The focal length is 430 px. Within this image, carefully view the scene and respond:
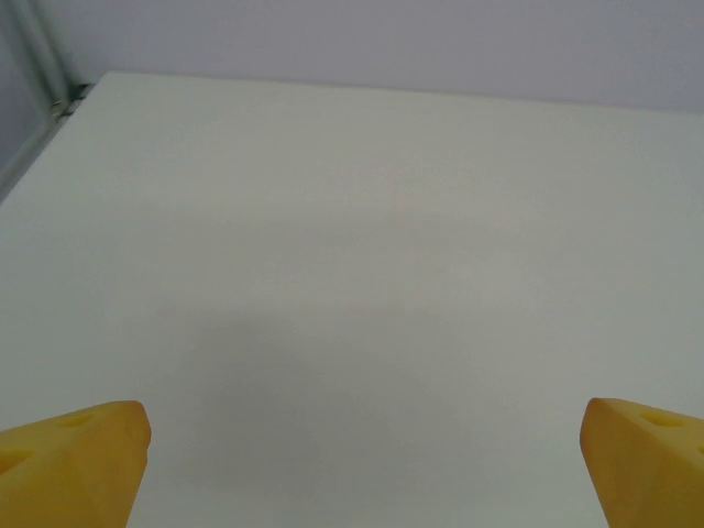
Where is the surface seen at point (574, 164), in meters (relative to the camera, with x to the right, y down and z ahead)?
(0.204, -0.090, 0.386)

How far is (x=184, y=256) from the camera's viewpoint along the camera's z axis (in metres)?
0.283

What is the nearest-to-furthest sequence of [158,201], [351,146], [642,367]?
[642,367] → [158,201] → [351,146]

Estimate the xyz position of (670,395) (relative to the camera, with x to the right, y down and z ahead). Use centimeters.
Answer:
(18.4, 7.5, 24.4)

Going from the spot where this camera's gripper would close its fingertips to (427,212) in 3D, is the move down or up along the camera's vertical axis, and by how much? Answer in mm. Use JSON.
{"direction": "up", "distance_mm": 73}

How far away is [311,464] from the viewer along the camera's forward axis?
206 mm

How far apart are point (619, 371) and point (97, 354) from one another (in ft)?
0.979

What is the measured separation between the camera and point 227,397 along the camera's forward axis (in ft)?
0.737

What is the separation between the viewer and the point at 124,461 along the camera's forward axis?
0.281ft

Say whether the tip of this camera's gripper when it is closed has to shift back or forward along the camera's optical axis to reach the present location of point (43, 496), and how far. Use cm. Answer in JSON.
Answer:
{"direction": "back", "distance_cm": 2.8}

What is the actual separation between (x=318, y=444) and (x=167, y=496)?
0.234 ft

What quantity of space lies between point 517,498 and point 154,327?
0.694 feet

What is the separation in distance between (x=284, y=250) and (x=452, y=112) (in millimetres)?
242

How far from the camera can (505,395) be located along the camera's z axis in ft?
0.778

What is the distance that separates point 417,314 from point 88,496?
0.212 meters

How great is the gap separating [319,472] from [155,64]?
1.327 feet

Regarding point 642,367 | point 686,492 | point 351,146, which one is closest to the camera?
point 686,492

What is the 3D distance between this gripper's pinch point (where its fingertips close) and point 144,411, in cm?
4.7

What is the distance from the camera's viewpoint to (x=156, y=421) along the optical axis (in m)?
0.214

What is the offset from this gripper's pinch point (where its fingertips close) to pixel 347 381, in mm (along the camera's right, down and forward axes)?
(-3, 29, 143)

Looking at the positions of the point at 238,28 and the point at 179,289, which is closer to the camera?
the point at 179,289

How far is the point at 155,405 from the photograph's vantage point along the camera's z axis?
219 mm

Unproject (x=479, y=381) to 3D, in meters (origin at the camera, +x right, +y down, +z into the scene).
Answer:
(0.073, 0.066, 0.241)

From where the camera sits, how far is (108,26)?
15.39 inches

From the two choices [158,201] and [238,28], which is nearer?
[158,201]

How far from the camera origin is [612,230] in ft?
1.089
